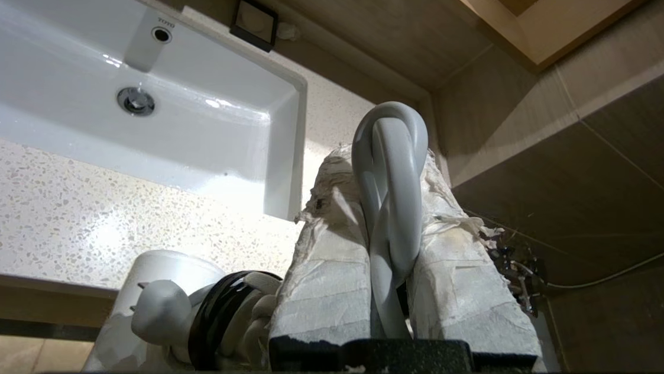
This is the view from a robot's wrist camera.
nearer the camera? the countertop near <86, 213> or point <193, 151>
Answer: The countertop near <86, 213>
Find the distance between point <238, 254> and the camera. In metres, please. No need to be exact.
Answer: 0.49 m
How much distance separates the camera from point <196, 202> in metres? No need to be exact.
Answer: 0.49 m
So how far is point <103, 126> from the countertop near <86, 213> in metres? No need to be exact.
Answer: 0.27 m
Estimate the distance between the camera and point <579, 87>. In metres, please. No need to be exact.
Answer: 0.58 m
